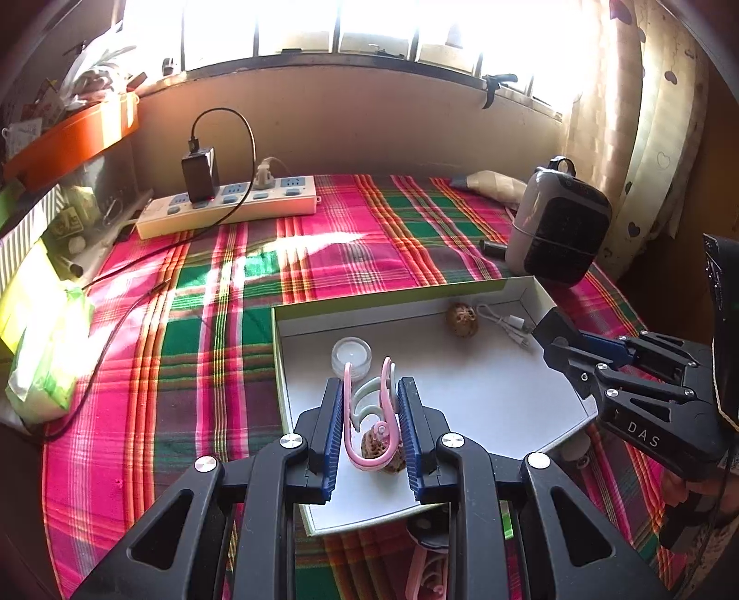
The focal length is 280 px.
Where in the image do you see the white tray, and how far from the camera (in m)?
(485, 392), 0.200 m

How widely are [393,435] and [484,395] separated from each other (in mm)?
123

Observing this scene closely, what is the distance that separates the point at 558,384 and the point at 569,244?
0.499 feet

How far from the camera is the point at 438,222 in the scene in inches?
14.40

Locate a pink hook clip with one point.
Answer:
[370,416]

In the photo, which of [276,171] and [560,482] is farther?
[276,171]

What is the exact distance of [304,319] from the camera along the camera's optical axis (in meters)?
0.205

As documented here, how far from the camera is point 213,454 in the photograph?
148 mm

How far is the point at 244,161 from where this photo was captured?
1.420 ft

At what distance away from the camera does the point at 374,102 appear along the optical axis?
1.344 feet

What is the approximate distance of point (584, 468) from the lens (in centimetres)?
15.6

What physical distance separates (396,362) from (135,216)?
0.462 meters

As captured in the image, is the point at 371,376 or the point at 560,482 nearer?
the point at 560,482

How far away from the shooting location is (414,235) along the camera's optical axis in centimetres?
33.3

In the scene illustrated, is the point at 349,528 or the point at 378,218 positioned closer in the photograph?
the point at 349,528

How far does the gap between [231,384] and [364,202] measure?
11.74 inches

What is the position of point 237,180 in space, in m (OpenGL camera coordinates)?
(-0.249, 0.252, -0.453)

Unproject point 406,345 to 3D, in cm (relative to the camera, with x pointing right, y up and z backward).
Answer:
(2.9, -2.4, -22.1)

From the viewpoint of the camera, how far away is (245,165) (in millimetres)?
439
